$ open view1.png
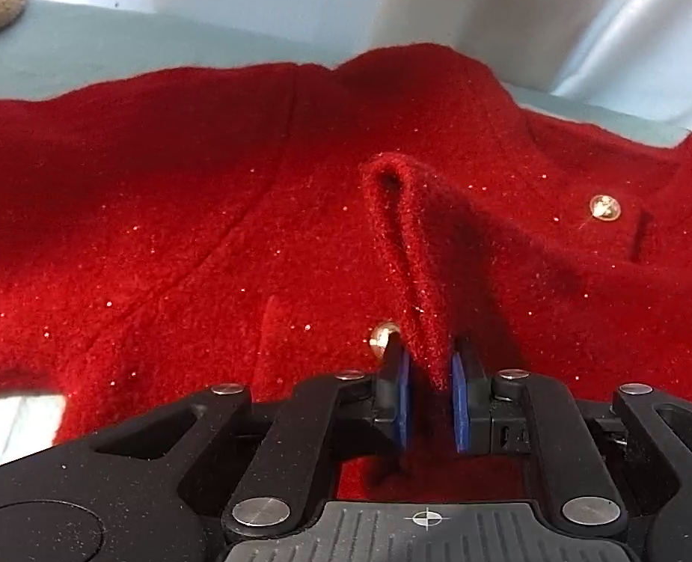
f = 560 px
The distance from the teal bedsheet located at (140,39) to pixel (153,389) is 235 millimeters.
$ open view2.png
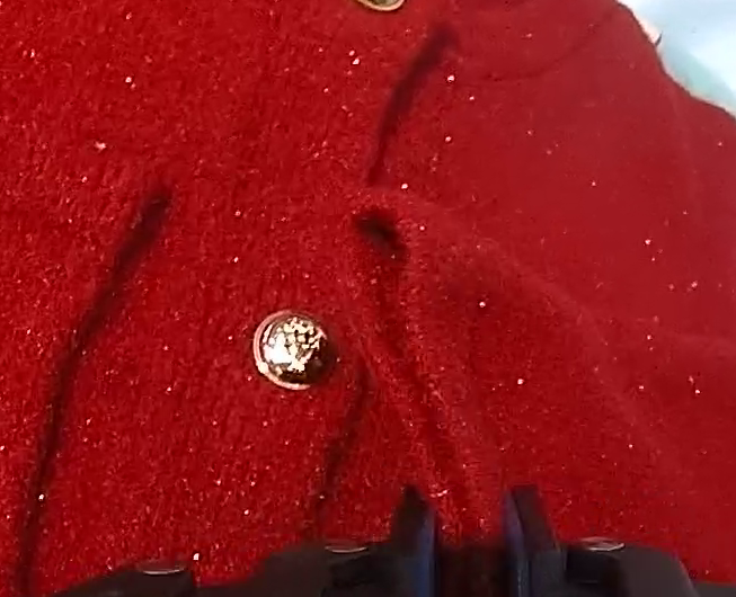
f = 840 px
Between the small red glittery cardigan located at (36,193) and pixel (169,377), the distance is 39 millimeters.
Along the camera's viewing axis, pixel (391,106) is 197 millimeters out.
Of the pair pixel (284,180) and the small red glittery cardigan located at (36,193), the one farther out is pixel (284,180).
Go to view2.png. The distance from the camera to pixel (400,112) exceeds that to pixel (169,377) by 58 millimeters.
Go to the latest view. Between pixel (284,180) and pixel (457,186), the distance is 53 millimeters.
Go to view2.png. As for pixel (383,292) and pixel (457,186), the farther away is pixel (457,186).
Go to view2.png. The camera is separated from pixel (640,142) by 261 millimeters.
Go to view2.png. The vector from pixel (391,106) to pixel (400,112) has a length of 3 millimeters.
